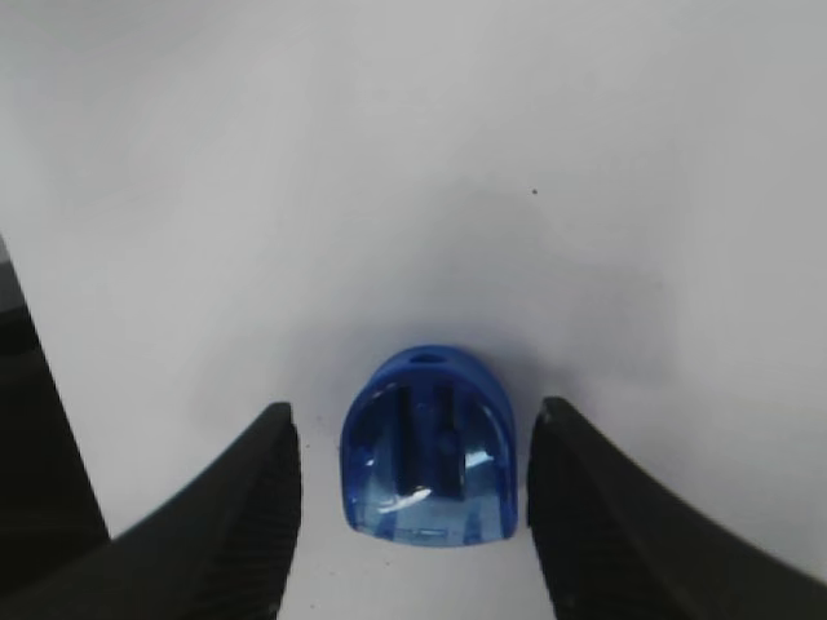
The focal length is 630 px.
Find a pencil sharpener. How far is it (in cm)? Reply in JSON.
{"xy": [429, 447], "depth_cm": 13.1}
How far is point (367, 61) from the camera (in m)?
0.139
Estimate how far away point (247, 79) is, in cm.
14.5
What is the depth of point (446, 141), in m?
0.138
